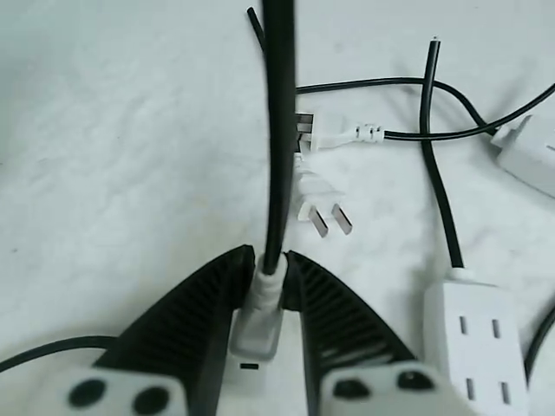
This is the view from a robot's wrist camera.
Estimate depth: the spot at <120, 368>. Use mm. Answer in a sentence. The distance between the lens and the spot at <120, 368> is 79 millimeters.
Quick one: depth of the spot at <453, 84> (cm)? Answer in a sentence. From the viewpoint of this photo, the spot at <453, 84> is 23.9 centimeters away.
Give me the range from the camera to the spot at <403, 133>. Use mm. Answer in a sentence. Seen from the camera, the spot at <403, 133> lies at a depth of 215 millimeters.
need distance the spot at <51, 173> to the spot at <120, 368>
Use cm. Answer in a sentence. Measured point to point, the spot at <51, 173> and the spot at <120, 368> are 18.0 centimeters apart.
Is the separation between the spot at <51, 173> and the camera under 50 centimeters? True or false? True
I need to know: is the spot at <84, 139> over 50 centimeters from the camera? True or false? False
